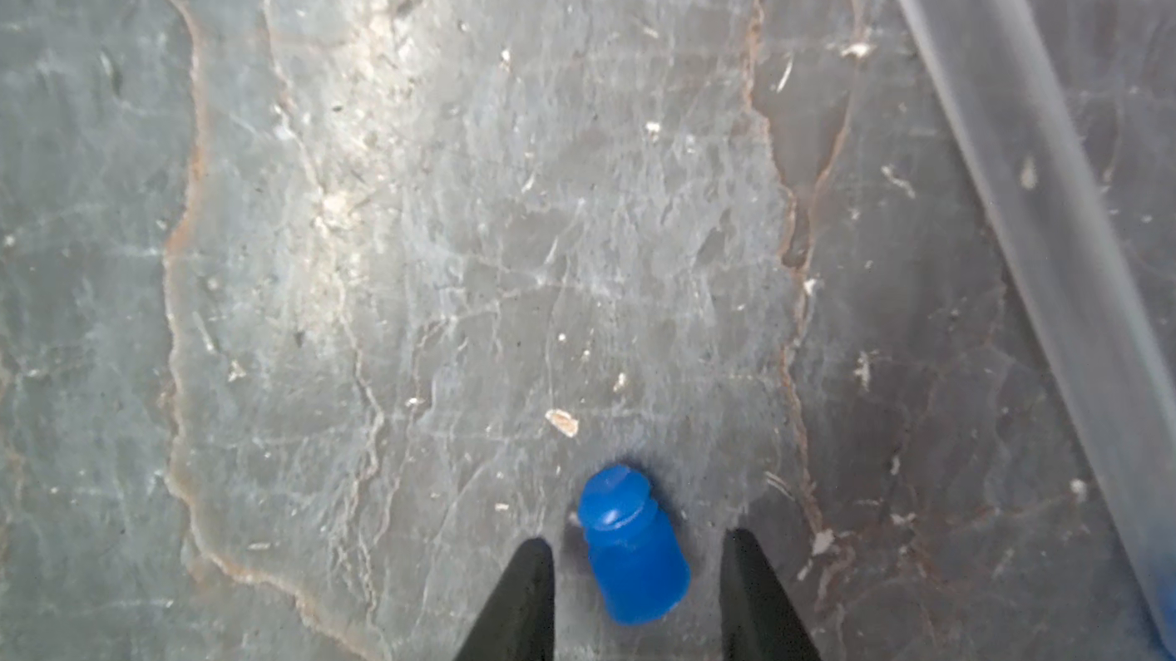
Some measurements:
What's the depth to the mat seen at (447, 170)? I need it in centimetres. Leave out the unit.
9.4
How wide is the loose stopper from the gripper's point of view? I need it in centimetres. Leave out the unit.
1.6
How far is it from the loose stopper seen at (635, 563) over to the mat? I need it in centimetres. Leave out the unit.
7.3
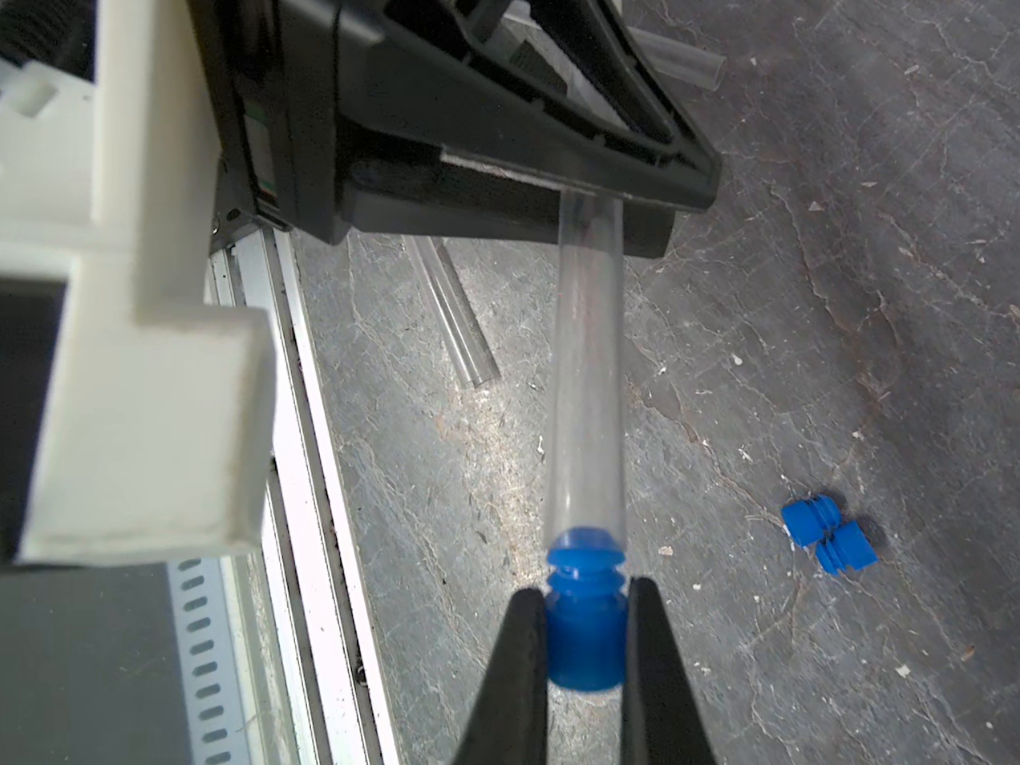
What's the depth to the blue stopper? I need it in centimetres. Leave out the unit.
8.7
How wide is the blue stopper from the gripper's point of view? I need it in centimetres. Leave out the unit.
1.4
